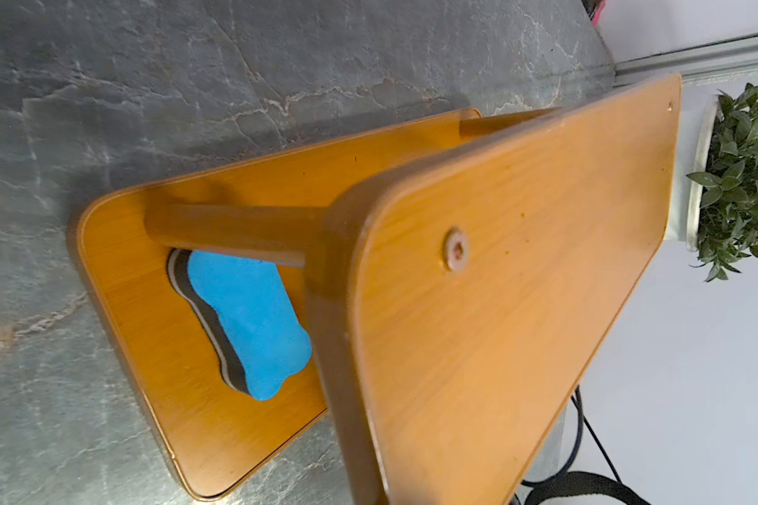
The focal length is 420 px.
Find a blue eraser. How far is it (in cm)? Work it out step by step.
Pixel: (235, 293)
Endpoints: (207, 332), (285, 289)
Span in the image = √((285 − 207)² + (332 − 289)²) = 89 px
Real span ≈ 3.5 cm
Depth = focal length × real span ÷ span in the image = 420 × 3.5 ÷ 89 = 16.5 cm
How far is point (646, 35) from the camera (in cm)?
60.4
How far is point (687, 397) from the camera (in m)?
0.648
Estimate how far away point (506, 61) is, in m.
0.376
